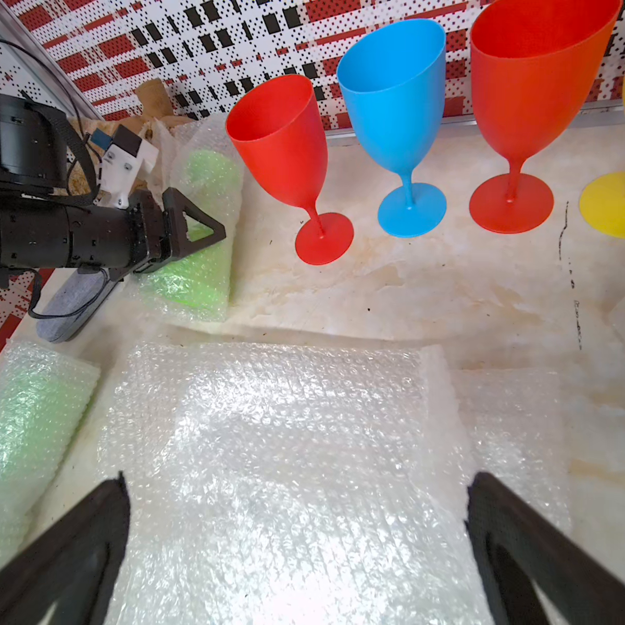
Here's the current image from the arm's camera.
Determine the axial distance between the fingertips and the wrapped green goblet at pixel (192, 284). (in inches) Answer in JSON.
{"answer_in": 11.7}

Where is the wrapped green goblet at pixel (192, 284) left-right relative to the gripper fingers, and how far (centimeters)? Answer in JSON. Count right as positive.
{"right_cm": -11.4}

